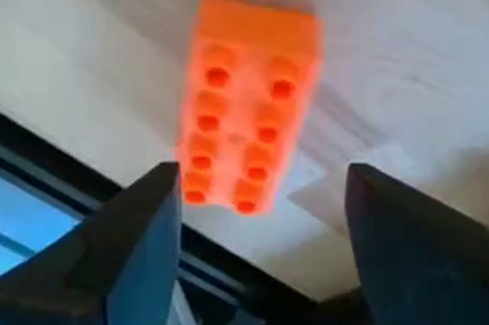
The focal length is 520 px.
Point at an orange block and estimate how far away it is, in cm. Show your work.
Location: (247, 102)
Endpoints: (183, 96), (302, 118)
Size in pixels = √((302 − 183)² + (118 − 96)²) = 121 px
Physical size ≈ 3.5 cm
Distance = focal length × physical size ÷ size in pixels = 520 × 3.5 ÷ 121 = 15.0 cm
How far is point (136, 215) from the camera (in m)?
0.08
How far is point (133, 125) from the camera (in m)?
0.19
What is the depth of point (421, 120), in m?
0.17
